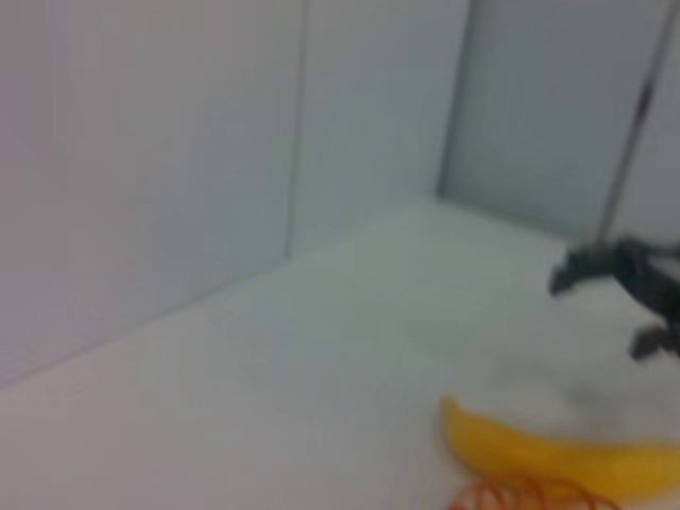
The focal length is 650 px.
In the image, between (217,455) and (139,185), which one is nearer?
(217,455)

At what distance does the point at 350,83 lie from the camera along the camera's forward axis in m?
0.712

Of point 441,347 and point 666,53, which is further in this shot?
point 666,53

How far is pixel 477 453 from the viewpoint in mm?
458

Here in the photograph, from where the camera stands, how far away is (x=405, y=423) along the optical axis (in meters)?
0.504

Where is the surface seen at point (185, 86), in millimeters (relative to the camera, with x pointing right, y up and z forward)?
(-119, 139, 526)

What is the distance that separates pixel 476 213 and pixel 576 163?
0.159 metres

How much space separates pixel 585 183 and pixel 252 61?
528 millimetres

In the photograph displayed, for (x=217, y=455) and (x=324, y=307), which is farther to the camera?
(x=324, y=307)

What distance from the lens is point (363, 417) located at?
505 mm

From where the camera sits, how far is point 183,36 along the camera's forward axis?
0.508 m

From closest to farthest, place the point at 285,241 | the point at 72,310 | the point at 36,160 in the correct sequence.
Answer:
the point at 36,160
the point at 72,310
the point at 285,241

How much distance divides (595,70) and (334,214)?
15.41 inches

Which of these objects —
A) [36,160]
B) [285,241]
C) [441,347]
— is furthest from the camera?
[285,241]

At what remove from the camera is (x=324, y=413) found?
19.78 inches

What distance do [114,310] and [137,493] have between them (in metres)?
0.182

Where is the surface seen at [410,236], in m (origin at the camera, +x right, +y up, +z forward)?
(0.103, 0.029, 0.857)

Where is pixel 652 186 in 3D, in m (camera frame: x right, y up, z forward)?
(0.415, 0.093, 0.848)

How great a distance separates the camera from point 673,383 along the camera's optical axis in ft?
1.978

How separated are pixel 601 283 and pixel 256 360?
1.503 feet

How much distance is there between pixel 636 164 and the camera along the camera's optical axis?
2.789 feet

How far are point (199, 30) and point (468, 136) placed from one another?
54.1 centimetres

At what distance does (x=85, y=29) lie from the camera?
0.439 metres
